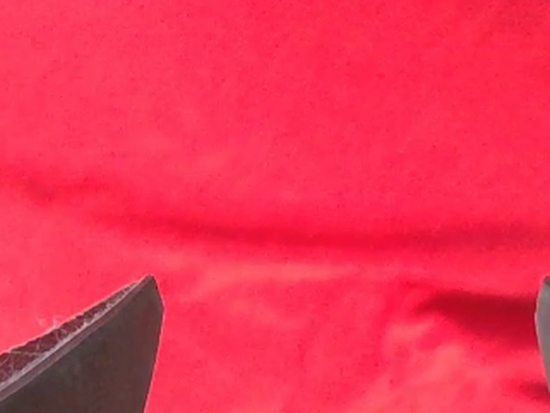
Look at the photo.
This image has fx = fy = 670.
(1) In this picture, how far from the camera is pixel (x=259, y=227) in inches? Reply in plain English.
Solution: Depth: 11in.
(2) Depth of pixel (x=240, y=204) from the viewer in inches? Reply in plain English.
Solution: Estimated at 11in.
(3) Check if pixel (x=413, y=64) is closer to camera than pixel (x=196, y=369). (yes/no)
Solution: yes
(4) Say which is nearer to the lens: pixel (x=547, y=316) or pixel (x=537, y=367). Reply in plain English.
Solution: Going with pixel (x=547, y=316).
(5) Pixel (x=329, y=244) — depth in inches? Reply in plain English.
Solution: Close to 10in.
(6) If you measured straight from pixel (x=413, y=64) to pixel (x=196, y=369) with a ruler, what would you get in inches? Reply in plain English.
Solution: ~8in
